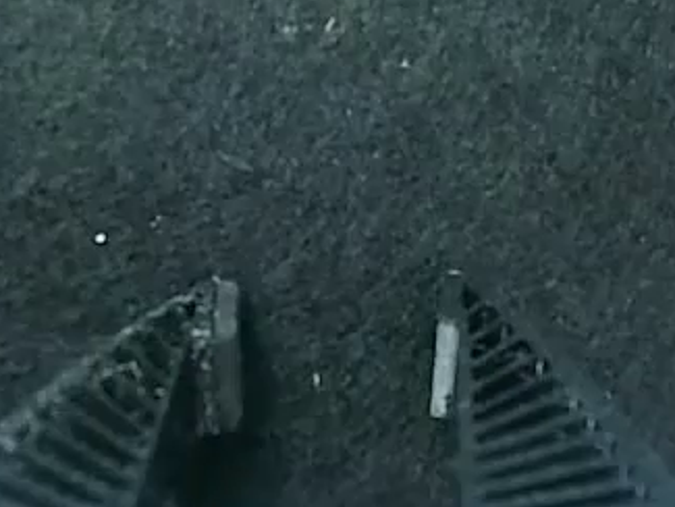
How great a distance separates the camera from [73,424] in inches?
4.00

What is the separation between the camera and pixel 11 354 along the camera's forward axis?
13.1cm

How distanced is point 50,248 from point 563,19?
0.083 metres

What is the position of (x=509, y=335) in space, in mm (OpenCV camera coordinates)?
(21, 10, 120)

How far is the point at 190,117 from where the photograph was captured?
5.11 inches

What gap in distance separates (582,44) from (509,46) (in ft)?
0.036

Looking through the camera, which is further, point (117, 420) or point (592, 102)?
point (592, 102)

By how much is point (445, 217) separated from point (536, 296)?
19 millimetres

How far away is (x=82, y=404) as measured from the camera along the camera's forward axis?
10.5 centimetres

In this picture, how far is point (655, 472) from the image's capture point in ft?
0.320

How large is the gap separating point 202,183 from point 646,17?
7.2 cm

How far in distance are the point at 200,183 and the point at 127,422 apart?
0.040 metres

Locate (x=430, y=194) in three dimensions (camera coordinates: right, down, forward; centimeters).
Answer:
(1.4, -0.9, 14.2)

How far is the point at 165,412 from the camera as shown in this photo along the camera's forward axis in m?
0.106

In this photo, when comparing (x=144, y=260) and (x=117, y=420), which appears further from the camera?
(x=144, y=260)

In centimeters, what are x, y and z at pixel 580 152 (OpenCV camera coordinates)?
(3.7, -1.5, 14.5)

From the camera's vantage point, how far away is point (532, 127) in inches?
5.65

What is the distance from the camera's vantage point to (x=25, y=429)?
99 mm

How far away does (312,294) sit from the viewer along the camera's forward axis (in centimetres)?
13.5

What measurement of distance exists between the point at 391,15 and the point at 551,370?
0.189ft

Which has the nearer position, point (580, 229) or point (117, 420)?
point (117, 420)
